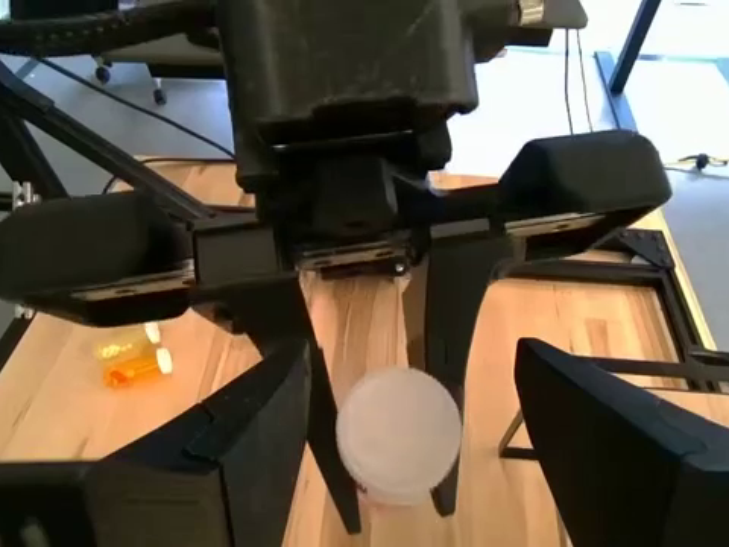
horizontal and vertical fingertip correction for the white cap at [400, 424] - 0.005 m left, 0.009 m down
